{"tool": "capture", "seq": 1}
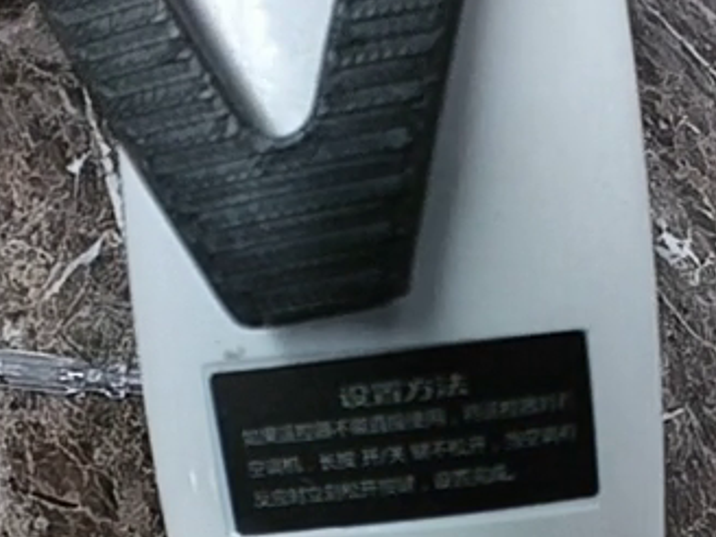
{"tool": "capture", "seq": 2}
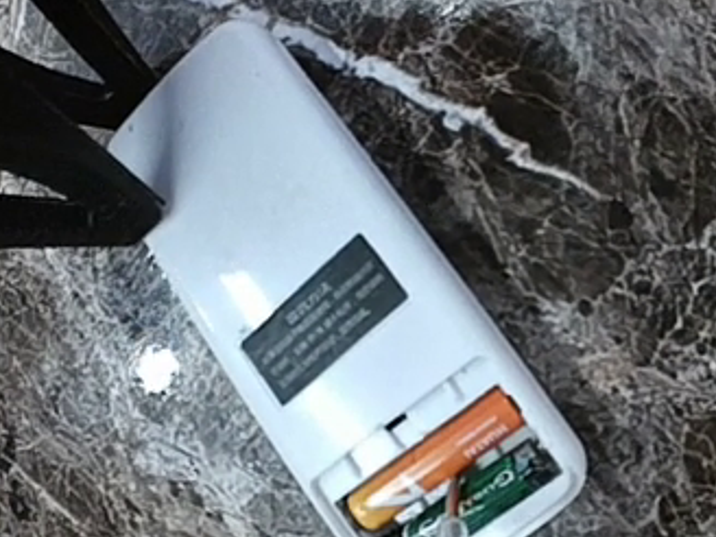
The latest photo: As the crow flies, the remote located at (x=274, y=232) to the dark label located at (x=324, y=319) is 2.2 cm.
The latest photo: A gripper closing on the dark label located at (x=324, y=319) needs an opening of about 1.6 cm.
